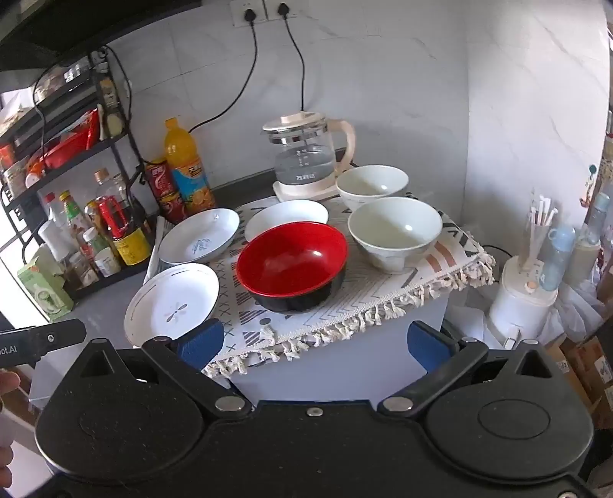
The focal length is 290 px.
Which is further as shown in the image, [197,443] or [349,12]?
[349,12]

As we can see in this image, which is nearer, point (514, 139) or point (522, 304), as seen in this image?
point (522, 304)

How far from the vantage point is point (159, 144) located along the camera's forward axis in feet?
2.169

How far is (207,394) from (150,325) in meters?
0.499

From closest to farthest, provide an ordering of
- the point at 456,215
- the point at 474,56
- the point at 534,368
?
the point at 534,368 < the point at 474,56 < the point at 456,215

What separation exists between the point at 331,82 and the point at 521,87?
66.5cm

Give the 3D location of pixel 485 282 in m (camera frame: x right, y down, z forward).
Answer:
(0.340, 0.057, 0.493)

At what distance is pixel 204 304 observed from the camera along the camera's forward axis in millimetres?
476

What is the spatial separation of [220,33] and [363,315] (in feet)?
2.494

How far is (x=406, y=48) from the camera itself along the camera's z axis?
0.731m

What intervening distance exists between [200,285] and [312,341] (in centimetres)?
23.9

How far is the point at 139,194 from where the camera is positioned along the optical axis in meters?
0.695

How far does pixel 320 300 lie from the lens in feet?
1.297

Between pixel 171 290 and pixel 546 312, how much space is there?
3.329 feet

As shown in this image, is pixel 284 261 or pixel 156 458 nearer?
pixel 156 458

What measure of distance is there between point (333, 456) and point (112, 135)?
2.378 feet

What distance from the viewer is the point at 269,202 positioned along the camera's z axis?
73.7 cm

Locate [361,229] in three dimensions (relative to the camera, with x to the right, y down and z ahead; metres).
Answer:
(0.081, -0.043, 0.497)

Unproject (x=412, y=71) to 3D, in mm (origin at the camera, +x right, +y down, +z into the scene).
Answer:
(333, -623, 789)

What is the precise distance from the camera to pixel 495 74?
0.728m

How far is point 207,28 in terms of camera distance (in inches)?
20.83

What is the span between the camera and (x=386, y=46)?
0.713 meters

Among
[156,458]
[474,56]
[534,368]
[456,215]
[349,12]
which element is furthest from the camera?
[456,215]
